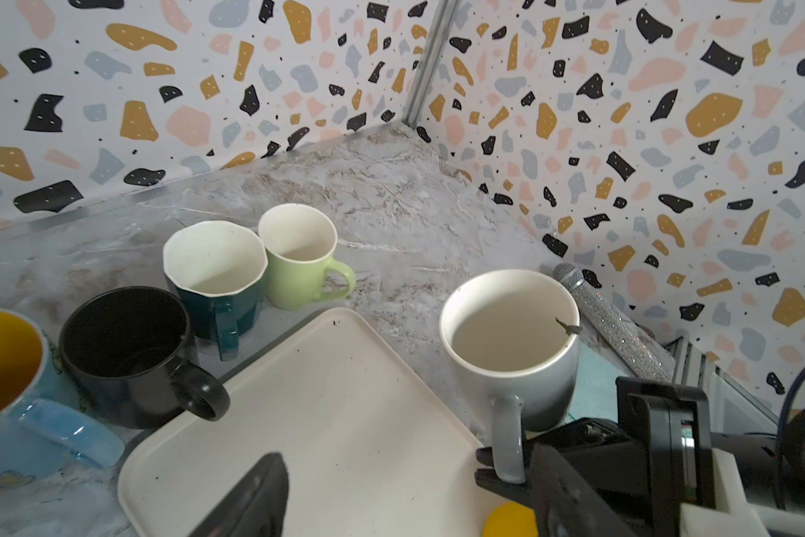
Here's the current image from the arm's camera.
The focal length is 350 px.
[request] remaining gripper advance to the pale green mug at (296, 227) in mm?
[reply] 334
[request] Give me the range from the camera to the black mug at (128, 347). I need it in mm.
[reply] 325
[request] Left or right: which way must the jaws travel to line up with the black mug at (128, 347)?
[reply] left
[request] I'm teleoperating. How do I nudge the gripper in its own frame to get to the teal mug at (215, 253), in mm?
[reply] left by 189, down by 54, forward by 261
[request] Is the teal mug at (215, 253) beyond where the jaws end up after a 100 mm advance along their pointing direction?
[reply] yes
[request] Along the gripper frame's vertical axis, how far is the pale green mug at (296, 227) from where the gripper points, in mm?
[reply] down by 56
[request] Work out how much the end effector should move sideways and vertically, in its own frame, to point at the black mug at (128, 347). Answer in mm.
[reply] left by 257, down by 117
